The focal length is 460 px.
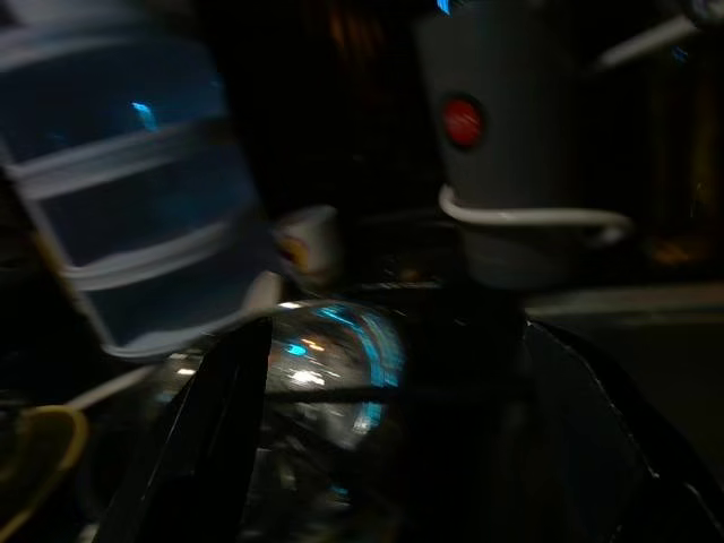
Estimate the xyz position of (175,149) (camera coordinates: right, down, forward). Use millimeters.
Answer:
(-184, -110, 455)

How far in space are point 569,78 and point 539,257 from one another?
0.487ft

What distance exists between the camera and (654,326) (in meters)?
0.38

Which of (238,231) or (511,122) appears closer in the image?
(511,122)

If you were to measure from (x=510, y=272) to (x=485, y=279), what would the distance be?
0.03 metres

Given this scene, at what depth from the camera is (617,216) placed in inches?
15.30

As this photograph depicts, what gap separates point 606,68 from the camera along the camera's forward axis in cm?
36.8

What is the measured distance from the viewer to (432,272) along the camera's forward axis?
0.53m

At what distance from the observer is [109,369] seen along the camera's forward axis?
0.53 metres

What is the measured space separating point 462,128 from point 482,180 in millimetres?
47

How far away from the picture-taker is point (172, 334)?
20.61 inches

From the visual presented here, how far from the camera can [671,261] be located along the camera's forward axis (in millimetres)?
406

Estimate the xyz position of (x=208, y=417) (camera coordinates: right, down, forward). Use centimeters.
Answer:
(-2.5, 2.6, 7.5)

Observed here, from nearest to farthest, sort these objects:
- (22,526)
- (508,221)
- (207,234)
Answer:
(22,526), (508,221), (207,234)

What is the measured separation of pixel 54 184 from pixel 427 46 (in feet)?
1.23

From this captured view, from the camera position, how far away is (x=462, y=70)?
0.36 metres

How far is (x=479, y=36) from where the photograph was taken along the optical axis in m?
0.35

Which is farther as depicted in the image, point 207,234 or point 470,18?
point 207,234

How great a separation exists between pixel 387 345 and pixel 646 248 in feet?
0.91

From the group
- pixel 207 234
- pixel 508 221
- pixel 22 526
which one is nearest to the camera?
pixel 22 526

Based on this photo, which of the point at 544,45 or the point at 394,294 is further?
the point at 394,294

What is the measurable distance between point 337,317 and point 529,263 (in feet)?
0.62

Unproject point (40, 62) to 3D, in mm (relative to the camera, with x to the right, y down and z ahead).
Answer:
(-291, -179, 416)
